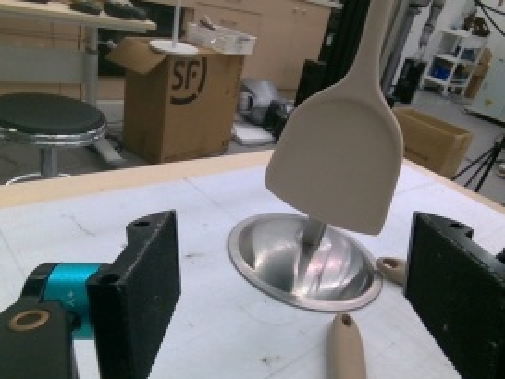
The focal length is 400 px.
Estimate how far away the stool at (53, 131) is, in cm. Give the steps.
True size ≈ 25.4 cm
Edge pixels: (5, 140), (105, 123)
Apparent size = √((105 - 5)² + (140 - 123)²) = 101 px
Distance = focal length × true size / apparent size = 400 × 25.4 / 101 = 100.6 cm
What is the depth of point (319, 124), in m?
0.314
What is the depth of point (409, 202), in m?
0.553
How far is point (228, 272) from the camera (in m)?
0.342
